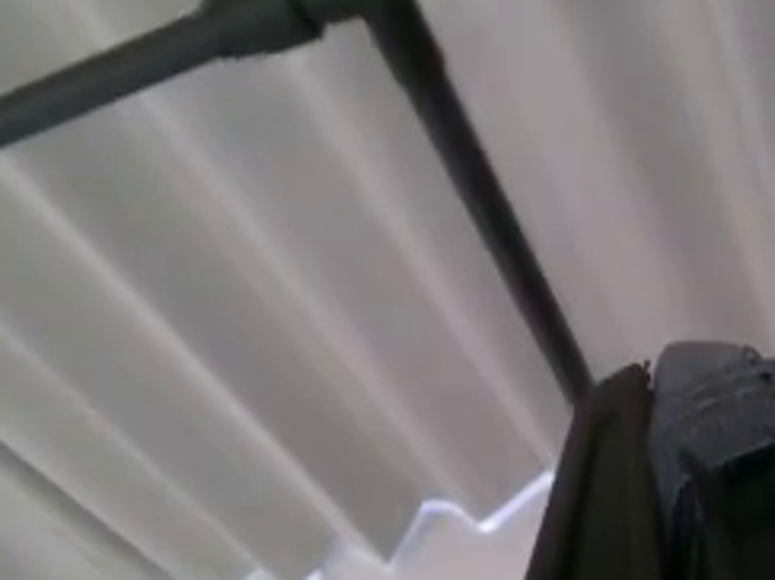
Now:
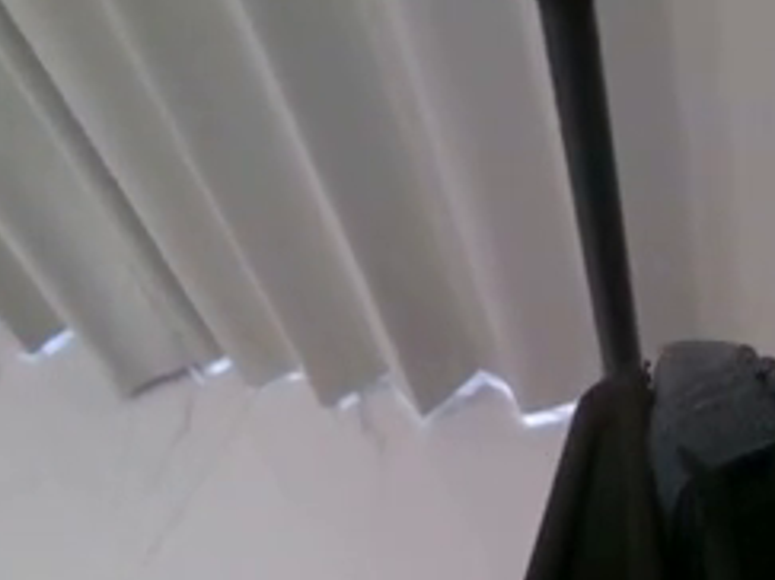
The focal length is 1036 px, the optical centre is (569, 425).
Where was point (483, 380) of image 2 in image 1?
[430, 508]
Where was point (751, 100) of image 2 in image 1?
[571, 159]
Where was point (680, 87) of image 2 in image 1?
[507, 172]
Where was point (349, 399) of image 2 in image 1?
[313, 577]
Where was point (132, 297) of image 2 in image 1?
[72, 565]
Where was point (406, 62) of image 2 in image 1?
[258, 243]
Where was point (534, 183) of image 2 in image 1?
[411, 306]
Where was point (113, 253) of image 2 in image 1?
[40, 530]
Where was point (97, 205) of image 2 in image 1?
[10, 490]
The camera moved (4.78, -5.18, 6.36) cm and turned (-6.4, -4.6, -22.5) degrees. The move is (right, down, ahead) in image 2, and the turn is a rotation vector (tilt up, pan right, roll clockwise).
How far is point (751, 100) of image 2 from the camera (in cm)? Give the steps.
Same point in image 1: (571, 159)
Lens distortion: small
With the camera's turn undone = (571, 159) rotated by (6.4, 4.6, 22.5) degrees = (783, 71)
Parallax in x = 783 - 751 = 32 px
Pixels from centre = 783 - 569 = 214 px
Depth = (focal length * move right - pixels from centre * move ahead) / parallax = (1036 * 4.78 - 214 * 6.36) / 32 = (4952.08 - 1361.04) / 32 = 3591.04 / 32 = 112.2 cm
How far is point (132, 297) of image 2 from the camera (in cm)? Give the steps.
Same point in image 1: (72, 565)
Lens distortion: small
With the camera's turn undone = (72, 565) rotated by (6.4, 4.6, 22.5) degrees = (175, 271)
Parallax in x = 175 - 132 = 43 px
Pixels from centre = 175 - 569 = -394 px
Depth = (focal length * move right - pixels from centre * move ahead) / parallax = (1036 * 4.78 - (-394) * 6.36) / 43 = (4952.08 - (-2505.84)) / 43 = 7457.92 / 43 = 173.4 cm
